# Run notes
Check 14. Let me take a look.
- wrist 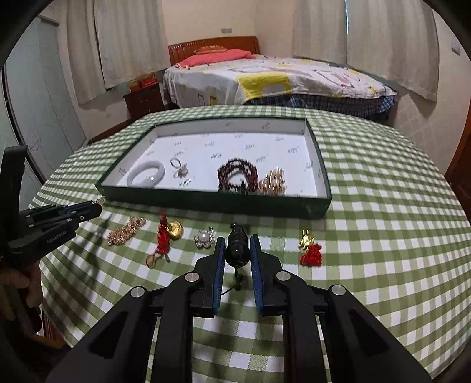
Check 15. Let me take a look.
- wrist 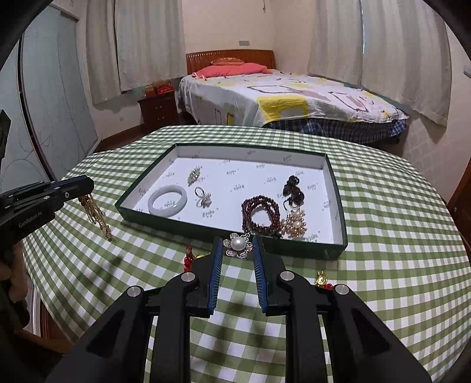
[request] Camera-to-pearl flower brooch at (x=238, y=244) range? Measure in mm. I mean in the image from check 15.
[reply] About 123 millimetres
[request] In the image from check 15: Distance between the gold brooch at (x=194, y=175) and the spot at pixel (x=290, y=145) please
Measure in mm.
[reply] About 261 millimetres
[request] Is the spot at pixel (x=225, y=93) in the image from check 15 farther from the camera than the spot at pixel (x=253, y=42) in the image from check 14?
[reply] No
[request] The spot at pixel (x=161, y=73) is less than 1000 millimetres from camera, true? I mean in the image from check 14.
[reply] No
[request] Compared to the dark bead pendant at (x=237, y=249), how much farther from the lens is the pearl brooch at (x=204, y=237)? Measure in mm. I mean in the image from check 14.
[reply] About 68 millimetres
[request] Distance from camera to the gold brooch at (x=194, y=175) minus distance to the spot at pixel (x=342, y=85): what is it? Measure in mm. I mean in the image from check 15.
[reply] About -907 millimetres
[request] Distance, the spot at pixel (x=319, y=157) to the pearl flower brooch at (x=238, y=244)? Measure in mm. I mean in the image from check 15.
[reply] About 276 millimetres
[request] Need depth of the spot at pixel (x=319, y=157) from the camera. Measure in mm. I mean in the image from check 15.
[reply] About 321 millimetres
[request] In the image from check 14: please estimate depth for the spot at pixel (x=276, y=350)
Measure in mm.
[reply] About 102 millimetres
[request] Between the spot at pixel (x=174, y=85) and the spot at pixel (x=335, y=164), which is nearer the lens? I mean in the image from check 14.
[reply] The spot at pixel (x=335, y=164)
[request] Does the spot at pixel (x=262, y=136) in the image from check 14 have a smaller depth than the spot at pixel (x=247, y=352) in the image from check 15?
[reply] No
